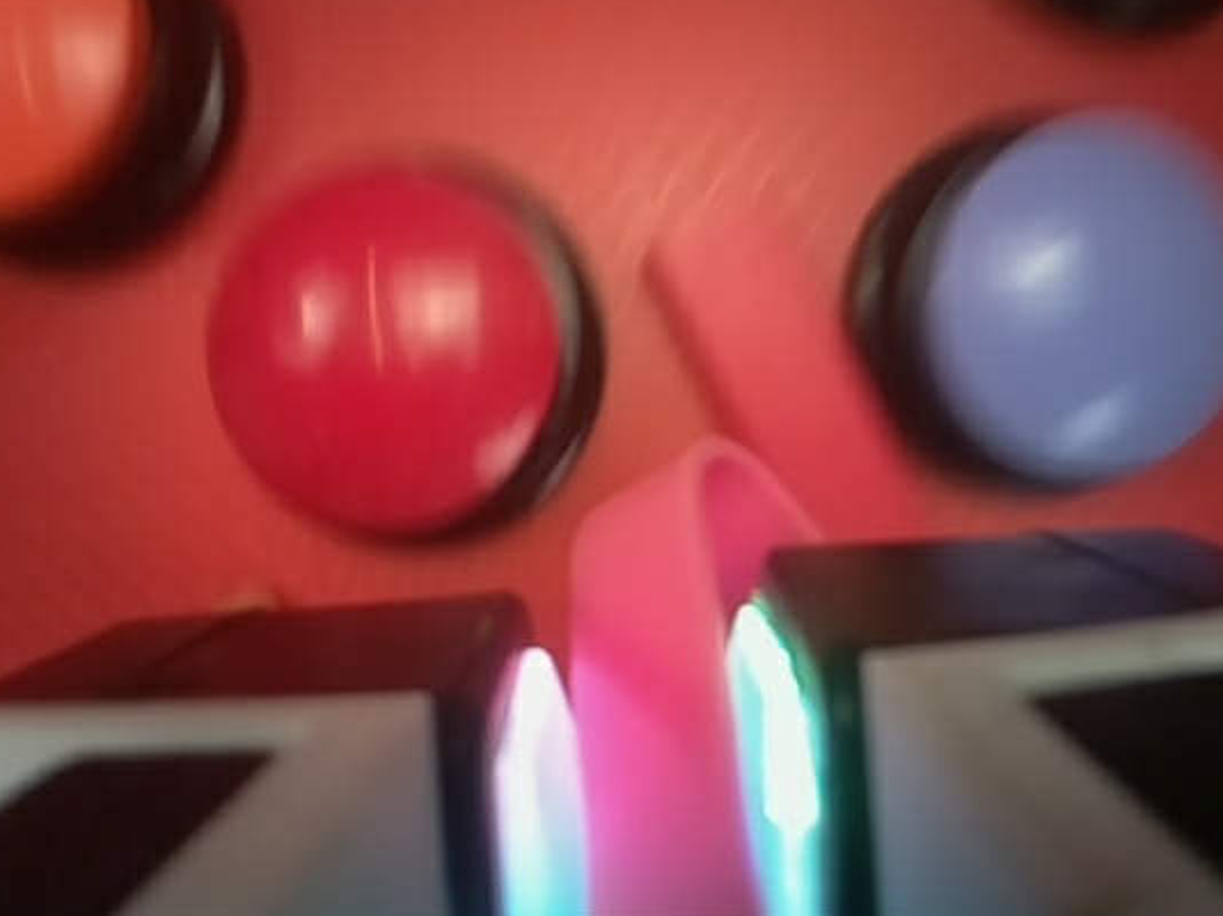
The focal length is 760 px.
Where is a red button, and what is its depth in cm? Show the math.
Location: (390, 344)
Edge pixels: (263, 476), (519, 220)
Span in pixels = sqrt((519 - 263)^2 + (476 - 220)^2) = 362 px
True span ≈ 7.2 cm
Distance from the camera = focal length * true span / span in pixels = 760 * 7.2 / 362 = 15.1 cm
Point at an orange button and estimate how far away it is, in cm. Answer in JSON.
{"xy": [53, 28], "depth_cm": 14.1}
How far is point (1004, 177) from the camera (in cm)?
14.9
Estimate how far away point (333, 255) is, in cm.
14.3
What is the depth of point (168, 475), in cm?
17.5
